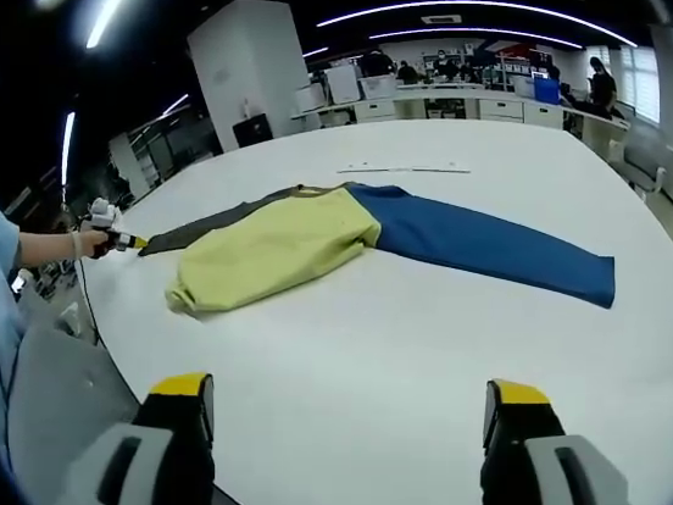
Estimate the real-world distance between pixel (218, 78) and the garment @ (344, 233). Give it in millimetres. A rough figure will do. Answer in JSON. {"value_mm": 3300}
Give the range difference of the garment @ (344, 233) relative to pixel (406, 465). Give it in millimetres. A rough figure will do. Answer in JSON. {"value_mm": 187}
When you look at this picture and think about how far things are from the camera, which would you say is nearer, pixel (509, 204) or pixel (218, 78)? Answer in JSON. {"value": "pixel (509, 204)"}
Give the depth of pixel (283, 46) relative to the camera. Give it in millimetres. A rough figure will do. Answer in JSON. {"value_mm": 2437}
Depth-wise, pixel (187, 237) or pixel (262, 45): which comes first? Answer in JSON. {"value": "pixel (187, 237)"}
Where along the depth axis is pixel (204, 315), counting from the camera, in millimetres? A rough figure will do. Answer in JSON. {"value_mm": 296}
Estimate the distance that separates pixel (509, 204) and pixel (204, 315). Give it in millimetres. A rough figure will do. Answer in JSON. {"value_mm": 463}
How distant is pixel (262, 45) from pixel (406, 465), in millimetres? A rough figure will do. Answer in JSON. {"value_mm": 3384}
